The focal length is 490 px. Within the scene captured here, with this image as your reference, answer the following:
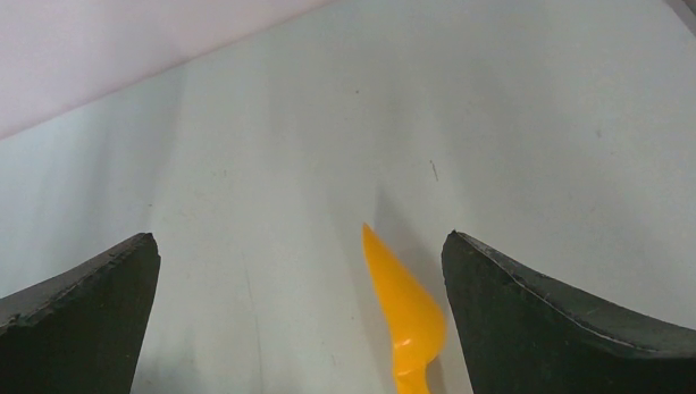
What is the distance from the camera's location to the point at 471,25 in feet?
1.814

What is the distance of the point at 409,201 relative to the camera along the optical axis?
46.2cm

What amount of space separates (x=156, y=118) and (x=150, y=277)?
1.895 feet

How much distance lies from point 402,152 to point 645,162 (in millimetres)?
202

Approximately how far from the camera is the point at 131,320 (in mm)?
123

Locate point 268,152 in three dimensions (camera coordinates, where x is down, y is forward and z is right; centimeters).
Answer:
(-5.1, 55.3, -9.2)

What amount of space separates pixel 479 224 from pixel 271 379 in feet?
0.725

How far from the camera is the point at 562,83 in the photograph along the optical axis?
0.476 metres

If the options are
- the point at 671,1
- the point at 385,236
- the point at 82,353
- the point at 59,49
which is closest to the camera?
the point at 82,353

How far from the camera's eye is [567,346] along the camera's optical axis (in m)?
0.085

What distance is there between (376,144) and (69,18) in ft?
1.540

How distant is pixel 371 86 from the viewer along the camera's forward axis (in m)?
0.554

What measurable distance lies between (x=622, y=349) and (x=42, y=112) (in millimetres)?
892

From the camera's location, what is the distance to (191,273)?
0.500 metres

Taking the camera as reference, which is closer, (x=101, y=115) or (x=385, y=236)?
(x=385, y=236)

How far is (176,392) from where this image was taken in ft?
1.426

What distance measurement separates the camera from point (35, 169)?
697 millimetres

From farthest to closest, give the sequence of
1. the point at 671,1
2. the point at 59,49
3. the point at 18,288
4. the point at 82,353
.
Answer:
the point at 59,49
the point at 18,288
the point at 671,1
the point at 82,353

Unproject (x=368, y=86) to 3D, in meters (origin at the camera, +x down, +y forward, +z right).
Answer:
(-0.125, 0.556, 0.022)

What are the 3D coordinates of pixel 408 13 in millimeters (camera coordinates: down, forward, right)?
(-224, 598, 72)

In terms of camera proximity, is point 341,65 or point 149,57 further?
point 149,57

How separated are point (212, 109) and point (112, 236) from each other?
205 millimetres

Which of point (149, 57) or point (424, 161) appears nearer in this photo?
point (424, 161)
